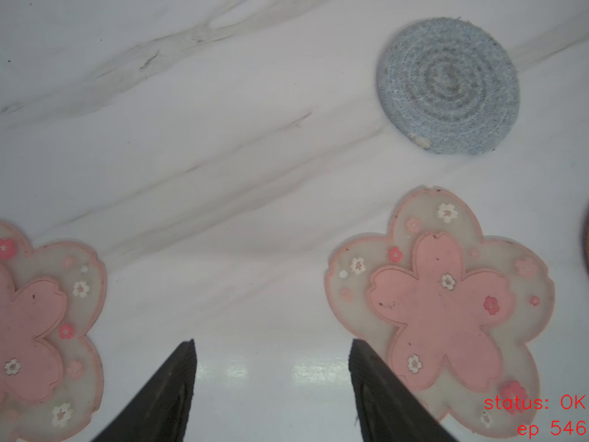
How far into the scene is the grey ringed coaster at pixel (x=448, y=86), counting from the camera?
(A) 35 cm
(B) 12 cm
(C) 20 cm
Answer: (C)
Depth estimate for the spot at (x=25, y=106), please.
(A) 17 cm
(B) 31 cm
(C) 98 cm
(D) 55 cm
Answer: (A)
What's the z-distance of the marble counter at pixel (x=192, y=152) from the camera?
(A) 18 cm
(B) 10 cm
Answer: (A)
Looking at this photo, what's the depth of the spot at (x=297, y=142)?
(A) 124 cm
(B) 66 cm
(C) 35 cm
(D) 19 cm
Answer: (D)
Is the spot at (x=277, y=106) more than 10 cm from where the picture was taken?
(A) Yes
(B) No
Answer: (A)
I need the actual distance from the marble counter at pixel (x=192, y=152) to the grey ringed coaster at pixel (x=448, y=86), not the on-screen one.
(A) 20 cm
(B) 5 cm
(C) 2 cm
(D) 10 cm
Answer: (A)
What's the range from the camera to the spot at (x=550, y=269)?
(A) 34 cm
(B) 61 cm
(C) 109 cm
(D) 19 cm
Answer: (D)
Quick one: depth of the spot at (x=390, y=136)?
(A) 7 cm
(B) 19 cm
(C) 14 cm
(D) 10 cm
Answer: (B)
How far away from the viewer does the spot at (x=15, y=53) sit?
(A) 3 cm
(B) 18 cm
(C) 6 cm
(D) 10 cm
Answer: (B)
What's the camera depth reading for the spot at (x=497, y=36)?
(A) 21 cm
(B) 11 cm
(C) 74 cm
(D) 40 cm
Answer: (A)
